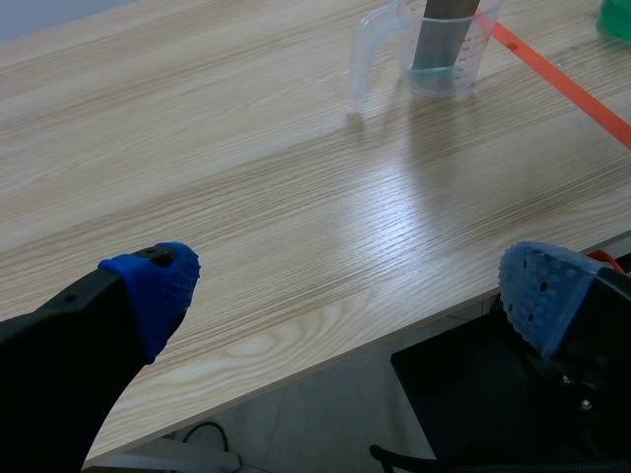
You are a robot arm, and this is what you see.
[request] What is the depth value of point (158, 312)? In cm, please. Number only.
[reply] 9.6
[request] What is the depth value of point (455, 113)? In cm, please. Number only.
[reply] 36.6
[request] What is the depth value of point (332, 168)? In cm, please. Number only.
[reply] 35.0
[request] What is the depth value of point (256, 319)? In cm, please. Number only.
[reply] 28.6
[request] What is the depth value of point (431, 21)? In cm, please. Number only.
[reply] 30.4
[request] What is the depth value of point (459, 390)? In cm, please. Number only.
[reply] 45.6
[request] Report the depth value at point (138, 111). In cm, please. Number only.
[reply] 42.9
